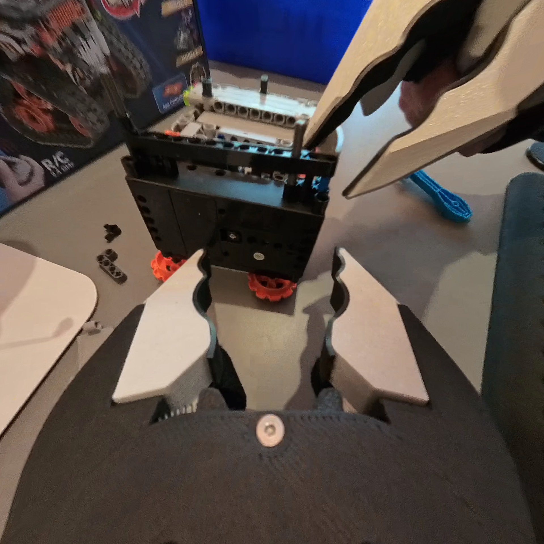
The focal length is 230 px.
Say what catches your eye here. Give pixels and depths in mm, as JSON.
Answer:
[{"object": "grey table", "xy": [382, 265], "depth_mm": 212}, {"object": "black block model", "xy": [226, 212], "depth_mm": 124}, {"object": "printed toy box", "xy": [73, 88], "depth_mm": 212}]

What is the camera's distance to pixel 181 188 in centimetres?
11.8

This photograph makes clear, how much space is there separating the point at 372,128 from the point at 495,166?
0.511ft

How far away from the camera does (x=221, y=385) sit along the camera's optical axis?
15.6 cm

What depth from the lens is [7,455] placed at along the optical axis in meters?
0.14

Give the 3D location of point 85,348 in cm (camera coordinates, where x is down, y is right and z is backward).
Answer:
(5.6, -13.5, -16.5)

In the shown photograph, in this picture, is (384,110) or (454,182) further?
(384,110)

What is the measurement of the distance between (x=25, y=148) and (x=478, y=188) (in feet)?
1.52

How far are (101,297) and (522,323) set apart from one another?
0.33 meters

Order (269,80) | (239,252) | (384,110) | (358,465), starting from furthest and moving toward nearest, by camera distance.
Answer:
(269,80)
(384,110)
(239,252)
(358,465)

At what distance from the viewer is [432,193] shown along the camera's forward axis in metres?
0.24

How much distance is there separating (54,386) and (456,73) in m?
0.32

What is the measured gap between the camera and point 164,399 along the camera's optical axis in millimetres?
60

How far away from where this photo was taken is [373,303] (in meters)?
0.09

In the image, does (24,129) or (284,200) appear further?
(24,129)

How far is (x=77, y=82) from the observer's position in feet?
0.69

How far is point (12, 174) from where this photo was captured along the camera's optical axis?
20.8 centimetres

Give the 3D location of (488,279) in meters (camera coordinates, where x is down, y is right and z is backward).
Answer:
(0.007, 0.197, -0.208)
